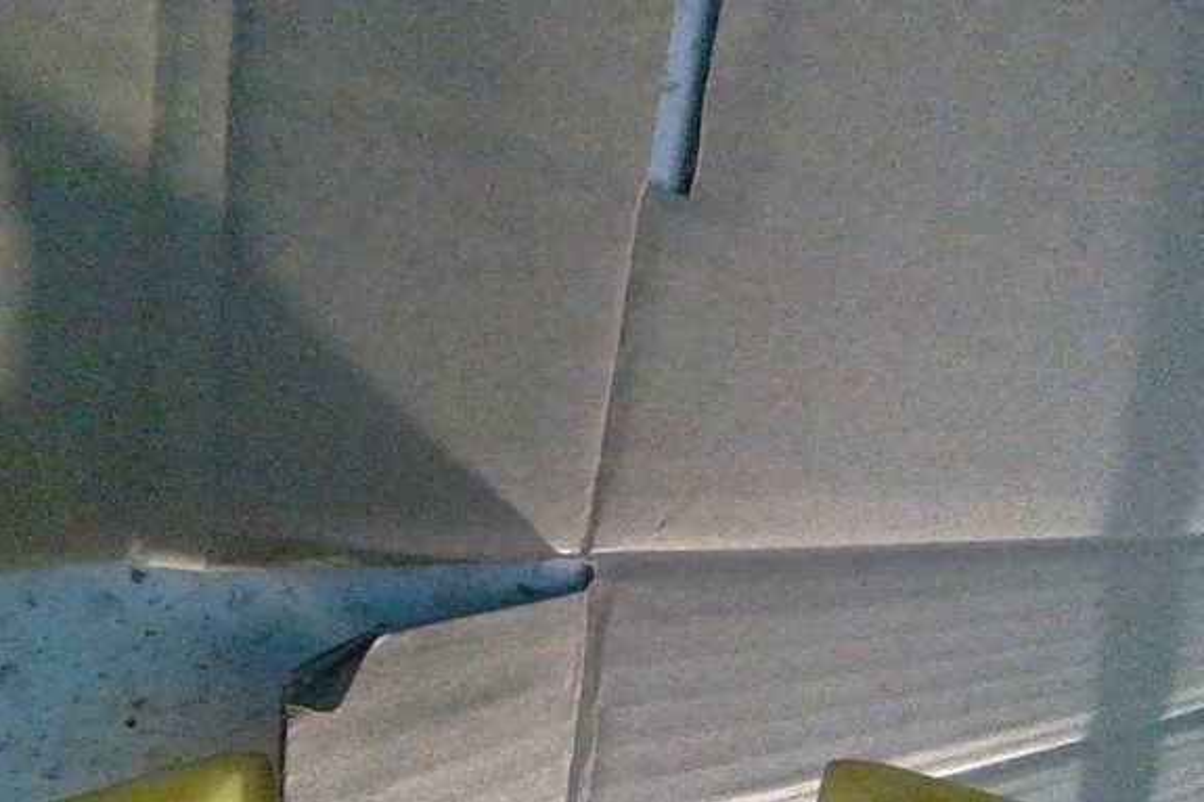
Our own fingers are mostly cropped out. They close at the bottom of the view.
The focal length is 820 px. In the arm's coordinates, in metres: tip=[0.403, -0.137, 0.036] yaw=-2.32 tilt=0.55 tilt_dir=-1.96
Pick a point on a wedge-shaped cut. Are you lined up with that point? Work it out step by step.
Wedge-shaped cut: pixel (430, 597)
Going straight down, the gripper lands at: (459, 705)
Offset right in the picture ≈ -0.004 m
Offset up in the picture ≈ 0.017 m
Picture right, in the arm's axes = (cos(yaw), sin(yaw)) = (cos(-2.32), sin(-2.32)) = (-0.681, -0.732)
Picture up, in the arm's axes = (-sin(yaw), cos(yaw)) = (0.732, -0.681)
Move = offset right × picture right + offset up × picture up = -0.004 × (-0.681, -0.732) + 0.017 × (0.732, -0.681) = (0.015, -0.009) m
Goal = tip + move = (0.403, -0.137) + (0.015, -0.009) = (0.418, -0.146) m
Length of the move = √(0.015² + (-0.009)²) = 0.017 m
Lined up (within 0.02 m)? 0.017 < 0.02, so yes
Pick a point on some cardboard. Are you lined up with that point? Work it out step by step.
Cardboard: pixel (807, 315)
Going straight down, the gripper lands at: (459, 705)
Offset right in the picture ≈ 0.058 m
Offset up in the picture ≈ 0.051 m
Picture right, in the arm's axes = (cos(yaw), sin(yaw)) = (cos(-2.32), sin(-2.32)) = (-0.681, -0.732)
Picture up, in the arm's axes = (-sin(yaw), cos(yaw)) = (0.732, -0.681)
Move = offset right × picture right + offset up × picture up = 0.058 × (-0.681, -0.732) + 0.051 × (0.732, -0.681) = (-0.002, -0.077) m
Goal = tip + move = (0.403, -0.137) + (-0.002, -0.077) = (0.401, -0.214) m
Length of the move = √((-0.002)² + (-0.077)²) = 0.077 m
Lined up (within 0.02 m)? 0.077 ≥ 0.02, so no
